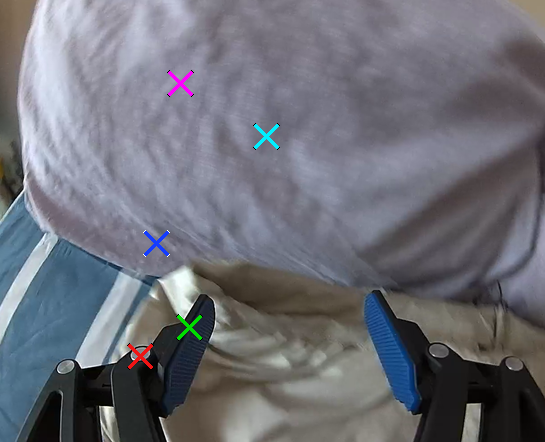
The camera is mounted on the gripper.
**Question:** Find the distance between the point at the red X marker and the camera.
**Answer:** 71 millimeters

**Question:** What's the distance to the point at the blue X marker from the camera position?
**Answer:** 239 millimeters

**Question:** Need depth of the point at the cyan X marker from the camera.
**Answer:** 174 millimeters

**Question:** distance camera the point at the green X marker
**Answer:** 92 millimeters

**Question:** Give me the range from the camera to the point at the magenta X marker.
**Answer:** 164 millimeters

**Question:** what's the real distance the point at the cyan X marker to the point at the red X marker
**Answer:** 145 millimeters

